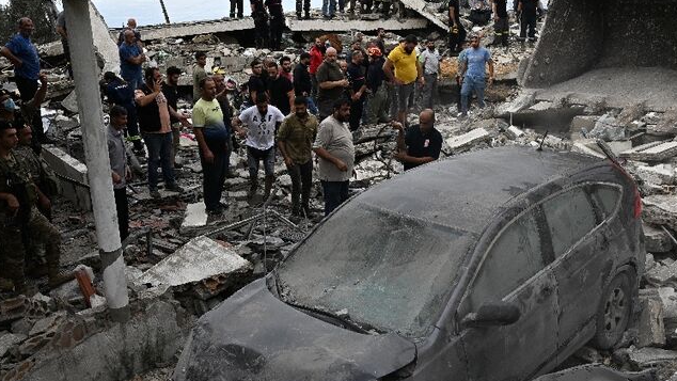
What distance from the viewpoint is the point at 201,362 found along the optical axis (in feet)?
13.0

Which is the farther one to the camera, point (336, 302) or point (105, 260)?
point (105, 260)

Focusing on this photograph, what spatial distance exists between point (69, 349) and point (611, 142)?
7576mm

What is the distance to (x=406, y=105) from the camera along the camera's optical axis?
1193cm

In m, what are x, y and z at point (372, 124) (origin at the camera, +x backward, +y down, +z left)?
(-11.97, -1.20, -0.61)

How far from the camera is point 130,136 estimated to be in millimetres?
10359

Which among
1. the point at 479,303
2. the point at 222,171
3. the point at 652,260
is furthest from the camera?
the point at 222,171

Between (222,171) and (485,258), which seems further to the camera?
(222,171)

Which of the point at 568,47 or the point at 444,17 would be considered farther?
the point at 444,17

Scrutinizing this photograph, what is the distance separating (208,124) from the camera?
25.6 ft

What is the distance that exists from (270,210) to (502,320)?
14.0 ft

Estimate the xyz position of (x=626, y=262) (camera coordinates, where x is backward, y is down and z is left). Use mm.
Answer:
(-5139, 558, -2244)

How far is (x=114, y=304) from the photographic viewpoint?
538 centimetres

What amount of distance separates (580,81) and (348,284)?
25.0 ft

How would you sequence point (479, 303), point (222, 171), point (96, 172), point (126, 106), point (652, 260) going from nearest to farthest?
1. point (479, 303)
2. point (96, 172)
3. point (652, 260)
4. point (222, 171)
5. point (126, 106)

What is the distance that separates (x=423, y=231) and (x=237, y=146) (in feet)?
22.6

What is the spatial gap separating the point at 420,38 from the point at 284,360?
16.3 metres

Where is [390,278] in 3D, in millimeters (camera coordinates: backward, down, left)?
(-4200, 554, -328)

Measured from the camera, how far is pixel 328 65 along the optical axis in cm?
1008

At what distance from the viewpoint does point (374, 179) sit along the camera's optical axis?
946cm

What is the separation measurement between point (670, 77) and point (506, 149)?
565 centimetres

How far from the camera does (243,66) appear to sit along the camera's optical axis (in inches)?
617

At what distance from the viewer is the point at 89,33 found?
4937 mm
